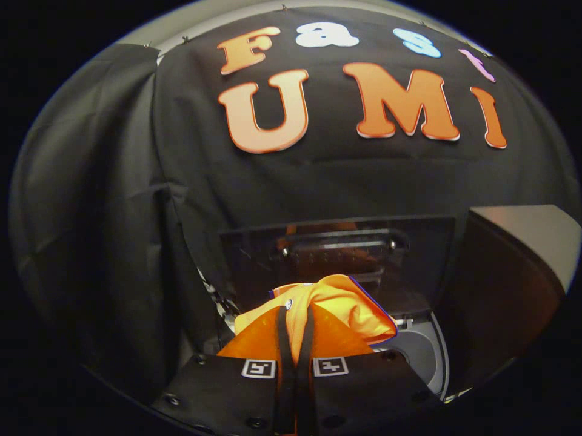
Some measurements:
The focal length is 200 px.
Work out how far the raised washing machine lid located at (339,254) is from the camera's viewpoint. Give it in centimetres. 31.2
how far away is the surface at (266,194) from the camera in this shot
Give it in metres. 0.749
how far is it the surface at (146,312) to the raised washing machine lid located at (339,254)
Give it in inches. 37.6
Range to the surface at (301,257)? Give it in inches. 13.1
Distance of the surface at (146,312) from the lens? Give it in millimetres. 655
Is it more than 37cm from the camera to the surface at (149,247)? yes
